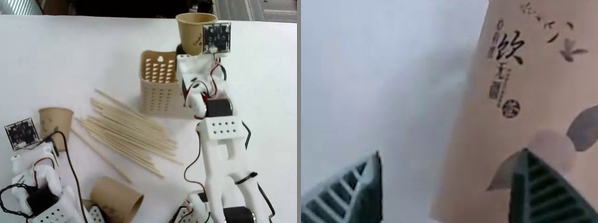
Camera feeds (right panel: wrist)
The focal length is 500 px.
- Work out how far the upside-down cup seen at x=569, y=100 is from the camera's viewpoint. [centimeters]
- approx. 14.4 cm
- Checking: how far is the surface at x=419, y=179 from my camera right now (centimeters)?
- approx. 18.4 cm
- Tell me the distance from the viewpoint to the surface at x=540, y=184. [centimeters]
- approx. 12.5 cm
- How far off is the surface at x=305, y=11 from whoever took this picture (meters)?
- approx. 0.205 m
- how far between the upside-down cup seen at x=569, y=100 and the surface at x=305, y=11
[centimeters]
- approx. 11.9 cm
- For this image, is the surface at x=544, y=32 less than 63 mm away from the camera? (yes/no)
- no
